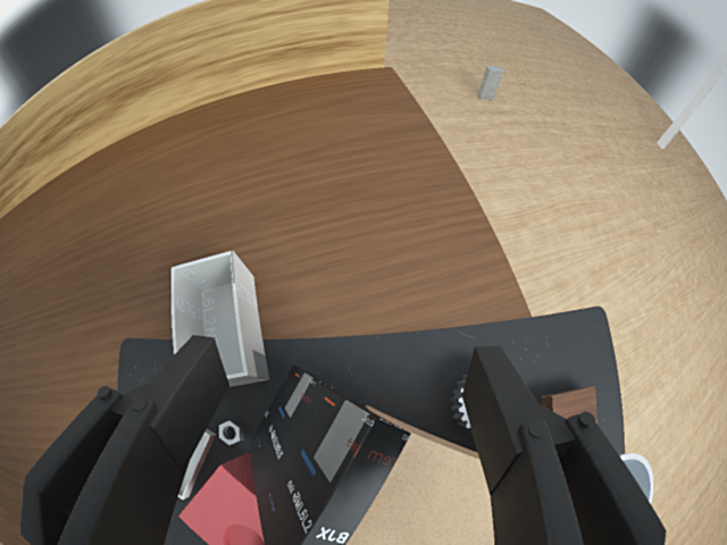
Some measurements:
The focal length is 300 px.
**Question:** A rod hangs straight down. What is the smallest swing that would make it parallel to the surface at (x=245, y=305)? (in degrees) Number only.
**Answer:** 0

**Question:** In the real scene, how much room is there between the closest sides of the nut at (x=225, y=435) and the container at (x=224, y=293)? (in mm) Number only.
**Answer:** 25

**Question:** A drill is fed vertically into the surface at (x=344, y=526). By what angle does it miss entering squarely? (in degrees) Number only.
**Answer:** 24

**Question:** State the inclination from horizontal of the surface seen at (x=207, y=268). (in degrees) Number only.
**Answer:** 90

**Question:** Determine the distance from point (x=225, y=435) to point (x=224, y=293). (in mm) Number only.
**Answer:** 112

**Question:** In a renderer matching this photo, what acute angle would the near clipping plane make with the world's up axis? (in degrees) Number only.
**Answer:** 67

